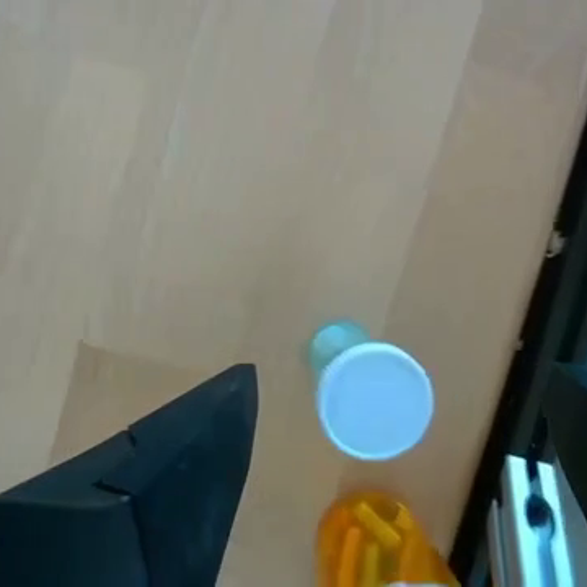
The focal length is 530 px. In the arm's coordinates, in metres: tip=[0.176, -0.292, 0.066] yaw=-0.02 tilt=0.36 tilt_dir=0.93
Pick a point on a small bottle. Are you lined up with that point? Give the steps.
Small bottle: at (379, 553)
Going straight down, the gripper lands at: (384, 380)
Error right in the picture ≈ 0.013 m
Error up in the picture ≈ -0.070 m
Picture right, in the arm's axes = (cos(yaw), sin(yaw)) = (cos(-0.02), sin(-0.02)) = (1.000, -0.020)
Picture up, in the arm's axes = (-sin(yaw), cos(yaw)) = (0.020, 1.000)
Move = error right · picture right + error up · picture up = 0.013 · (1.000, -0.020) + (-0.070) · (0.020, 1.000) = (0.012, -0.070) m
New position = tip + move = (0.176, -0.292) + (0.012, -0.070) = (0.188, -0.362) m
Length of the move = √(0.012² + (-0.070)²) = 0.071 m
Lined up (within 0.02 m)? 0.071 ≥ 0.02, so no
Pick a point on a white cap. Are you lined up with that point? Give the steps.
White cap: at (374, 397)
Going straight down, the gripper lands at: (384, 380)
Error right in the picture ≈ -0.002 m
Error up in the picture ≈ -0.004 m
Picture right, in the arm's axes = (cos(yaw), sin(yaw)) = (cos(-0.02), sin(-0.02)) = (1.000, -0.020)
Picture up, in the arm's axes = (-sin(yaw), cos(yaw)) = (0.020, 1.000)
Move = error right · picture right + error up · picture up = -0.002 · (1.000, -0.020) + (-0.004) · (0.020, 1.000) = (-0.002, -0.004) m
New position = tip + move = (0.176, -0.292) + (-0.002, -0.004) = (0.174, -0.296) m
Length of the move = √((-0.002)² + (-0.004)²) = 0.004 m
Lined up (within 0.02 m)? 0.004 < 0.02, so yes
